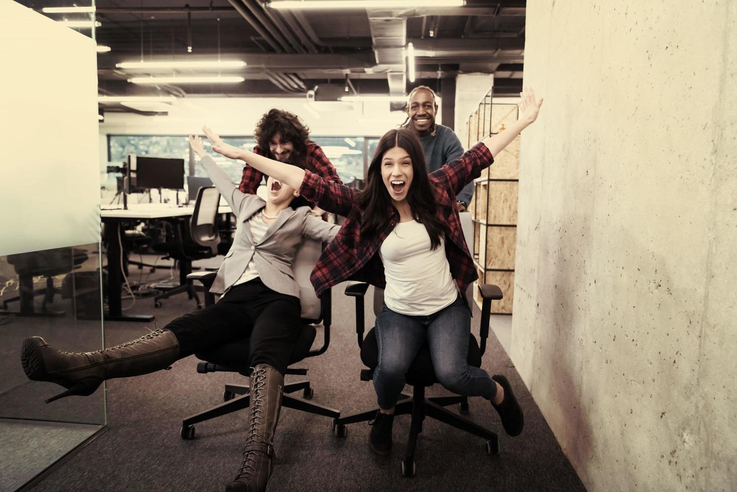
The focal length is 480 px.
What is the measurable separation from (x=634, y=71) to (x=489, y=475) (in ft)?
4.75

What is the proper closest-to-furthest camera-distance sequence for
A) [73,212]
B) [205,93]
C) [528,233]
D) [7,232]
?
[7,232] < [73,212] < [528,233] < [205,93]

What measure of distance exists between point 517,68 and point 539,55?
7315 mm

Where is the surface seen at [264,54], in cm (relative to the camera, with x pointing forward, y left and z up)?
(781, 167, 308)

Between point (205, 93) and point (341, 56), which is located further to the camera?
point (205, 93)

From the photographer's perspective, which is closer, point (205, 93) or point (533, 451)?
point (533, 451)

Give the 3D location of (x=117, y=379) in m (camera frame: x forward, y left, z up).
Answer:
(2.71, 1.40, -0.75)

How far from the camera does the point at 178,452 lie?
1.93m

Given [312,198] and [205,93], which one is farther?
[205,93]

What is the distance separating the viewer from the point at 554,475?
5.87 ft

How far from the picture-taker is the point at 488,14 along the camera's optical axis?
6.09 m

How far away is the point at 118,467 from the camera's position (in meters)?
1.82

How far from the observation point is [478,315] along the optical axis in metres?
4.10

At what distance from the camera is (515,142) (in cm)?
413

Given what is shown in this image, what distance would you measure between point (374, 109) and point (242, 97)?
310cm

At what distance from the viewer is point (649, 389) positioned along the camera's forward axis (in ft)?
4.17

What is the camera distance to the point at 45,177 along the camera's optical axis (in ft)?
6.12

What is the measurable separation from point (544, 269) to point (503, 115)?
2.42 metres

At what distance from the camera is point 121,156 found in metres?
12.0

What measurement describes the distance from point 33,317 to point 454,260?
5.59 feet

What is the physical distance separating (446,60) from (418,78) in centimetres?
205

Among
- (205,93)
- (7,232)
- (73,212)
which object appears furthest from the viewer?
(205,93)

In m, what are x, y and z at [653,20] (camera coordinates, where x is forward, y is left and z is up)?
(1.26, -0.74, 0.59)
